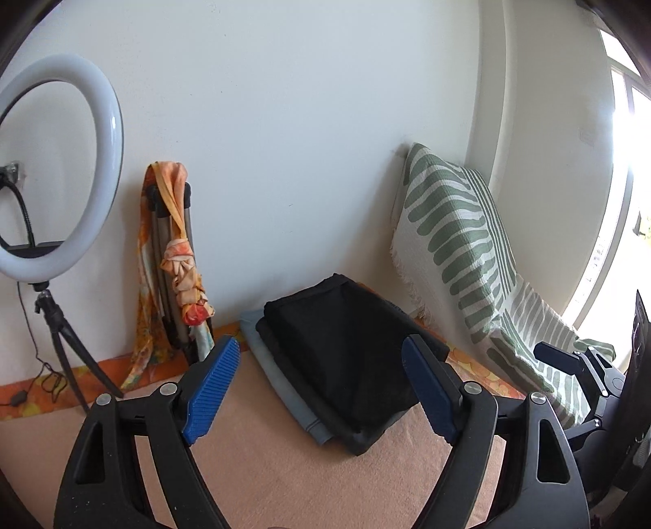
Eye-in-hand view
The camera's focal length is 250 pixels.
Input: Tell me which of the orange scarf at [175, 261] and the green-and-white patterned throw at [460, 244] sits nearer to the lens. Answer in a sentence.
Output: Checking the orange scarf at [175, 261] against the green-and-white patterned throw at [460, 244], the one with less depth is the orange scarf.
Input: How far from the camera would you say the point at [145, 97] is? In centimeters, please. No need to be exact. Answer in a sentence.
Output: The point at [145, 97] is at a depth of 21 centimeters.
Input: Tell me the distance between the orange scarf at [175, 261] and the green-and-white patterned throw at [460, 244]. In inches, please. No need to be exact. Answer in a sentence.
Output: From the orange scarf at [175, 261] to the green-and-white patterned throw at [460, 244] it is 23 inches.
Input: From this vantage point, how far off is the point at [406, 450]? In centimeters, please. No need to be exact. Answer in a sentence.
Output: The range from the camera to the point at [406, 450] is 29 centimeters.
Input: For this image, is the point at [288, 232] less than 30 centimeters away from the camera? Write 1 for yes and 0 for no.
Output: 0
